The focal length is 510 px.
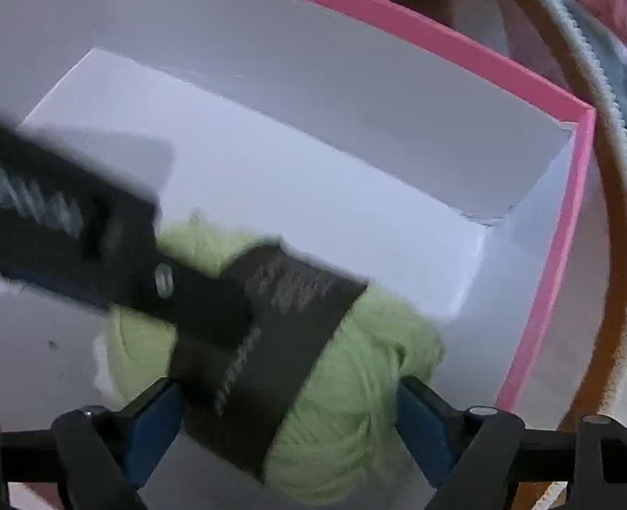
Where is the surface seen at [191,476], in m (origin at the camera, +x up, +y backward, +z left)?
(-0.093, -0.200, 0.050)

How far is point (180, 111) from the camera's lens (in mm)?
277

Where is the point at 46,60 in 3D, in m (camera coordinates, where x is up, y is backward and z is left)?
(0.116, -0.261, 0.156)

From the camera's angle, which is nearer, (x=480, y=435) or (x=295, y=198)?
(x=480, y=435)

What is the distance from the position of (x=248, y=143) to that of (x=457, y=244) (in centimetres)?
12.1

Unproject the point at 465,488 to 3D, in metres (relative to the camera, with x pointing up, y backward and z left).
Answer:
(-0.034, -0.068, -0.022)

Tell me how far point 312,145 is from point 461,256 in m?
0.10

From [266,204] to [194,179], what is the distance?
40mm

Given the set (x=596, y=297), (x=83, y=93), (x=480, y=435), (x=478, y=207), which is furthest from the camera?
(x=83, y=93)

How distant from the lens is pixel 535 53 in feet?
0.66

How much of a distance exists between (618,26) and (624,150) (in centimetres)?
4.7

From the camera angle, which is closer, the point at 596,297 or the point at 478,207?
the point at 596,297

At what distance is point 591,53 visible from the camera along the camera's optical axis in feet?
0.55

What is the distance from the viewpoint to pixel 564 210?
0.15 meters

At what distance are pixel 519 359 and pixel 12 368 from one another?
8.27 inches

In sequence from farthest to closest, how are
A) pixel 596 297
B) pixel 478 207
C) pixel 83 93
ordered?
pixel 83 93 > pixel 478 207 > pixel 596 297

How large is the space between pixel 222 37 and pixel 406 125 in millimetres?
99

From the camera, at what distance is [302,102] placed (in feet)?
0.83

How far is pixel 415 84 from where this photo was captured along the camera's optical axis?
203mm

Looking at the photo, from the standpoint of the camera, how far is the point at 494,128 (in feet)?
0.66

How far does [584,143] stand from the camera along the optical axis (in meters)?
0.16

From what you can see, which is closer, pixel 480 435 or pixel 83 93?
pixel 480 435

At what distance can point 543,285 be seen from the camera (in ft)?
0.47
